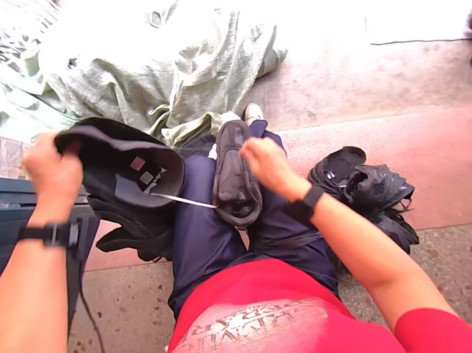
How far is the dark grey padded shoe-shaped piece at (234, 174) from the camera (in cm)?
46.9
